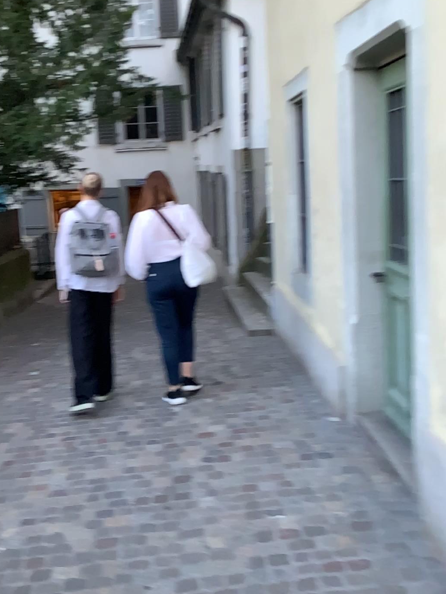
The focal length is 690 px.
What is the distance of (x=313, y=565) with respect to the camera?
2713 mm

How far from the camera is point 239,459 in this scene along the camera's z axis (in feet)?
12.7

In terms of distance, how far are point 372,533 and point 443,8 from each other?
2.07 metres

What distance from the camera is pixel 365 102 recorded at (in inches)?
146

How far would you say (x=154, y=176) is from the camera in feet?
15.9

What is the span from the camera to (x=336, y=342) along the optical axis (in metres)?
4.53

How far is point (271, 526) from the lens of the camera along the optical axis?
10.0 feet

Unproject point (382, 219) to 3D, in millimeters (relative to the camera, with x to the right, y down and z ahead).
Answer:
(890, -437, 3873)

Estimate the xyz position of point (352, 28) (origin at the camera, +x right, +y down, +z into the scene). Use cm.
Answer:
(67, -139, 353)

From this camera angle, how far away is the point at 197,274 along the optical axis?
4.82 m

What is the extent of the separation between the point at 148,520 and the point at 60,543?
1.33 feet

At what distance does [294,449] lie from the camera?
3943 millimetres

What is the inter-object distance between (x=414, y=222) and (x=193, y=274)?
5.82 feet

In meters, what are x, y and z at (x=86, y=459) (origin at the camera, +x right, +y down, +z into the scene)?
(-0.80, 0.95, 4.05)

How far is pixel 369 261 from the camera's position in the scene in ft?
12.9
